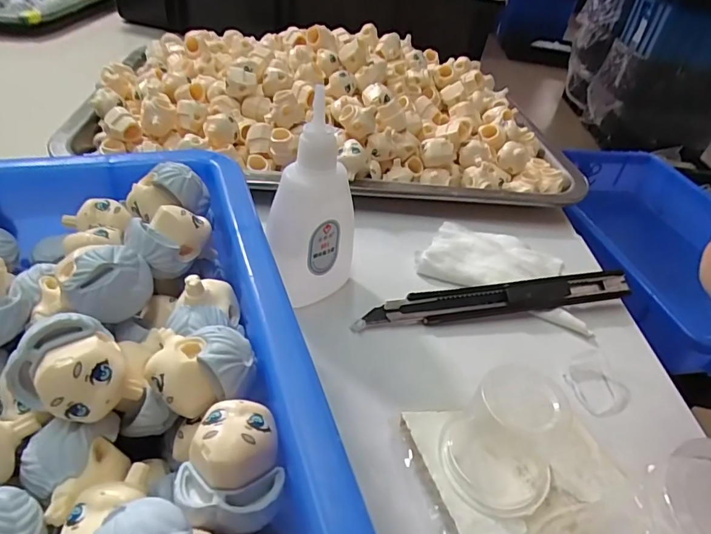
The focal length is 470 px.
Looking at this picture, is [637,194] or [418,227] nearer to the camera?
[418,227]

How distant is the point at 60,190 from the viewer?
18.5 centimetres

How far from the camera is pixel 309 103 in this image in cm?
31.7

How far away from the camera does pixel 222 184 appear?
7.38 inches

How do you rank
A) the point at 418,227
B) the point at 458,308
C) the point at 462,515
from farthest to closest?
1. the point at 418,227
2. the point at 458,308
3. the point at 462,515

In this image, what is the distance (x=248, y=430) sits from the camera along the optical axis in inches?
4.19

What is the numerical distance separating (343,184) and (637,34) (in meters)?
2.71

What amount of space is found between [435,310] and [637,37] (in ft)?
8.85

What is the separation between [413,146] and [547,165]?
104mm

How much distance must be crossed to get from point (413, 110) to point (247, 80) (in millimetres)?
120

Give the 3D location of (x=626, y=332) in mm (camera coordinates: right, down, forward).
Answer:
(140, 34, 243)

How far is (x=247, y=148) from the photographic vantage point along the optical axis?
0.30 m

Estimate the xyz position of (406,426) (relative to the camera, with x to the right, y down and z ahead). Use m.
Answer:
(0.019, 0.059, 0.173)

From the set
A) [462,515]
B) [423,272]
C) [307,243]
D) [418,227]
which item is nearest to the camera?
[462,515]

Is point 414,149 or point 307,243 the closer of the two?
point 307,243

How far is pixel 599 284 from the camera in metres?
0.25

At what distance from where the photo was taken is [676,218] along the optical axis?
71.8 centimetres

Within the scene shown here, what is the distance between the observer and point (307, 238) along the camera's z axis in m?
0.20

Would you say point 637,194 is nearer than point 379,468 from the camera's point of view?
No

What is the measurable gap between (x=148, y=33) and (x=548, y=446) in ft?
1.89

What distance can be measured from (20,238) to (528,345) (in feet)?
0.74

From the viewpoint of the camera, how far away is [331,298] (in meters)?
0.23

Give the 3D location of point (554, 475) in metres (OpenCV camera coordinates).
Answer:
(0.069, 0.072, 0.164)
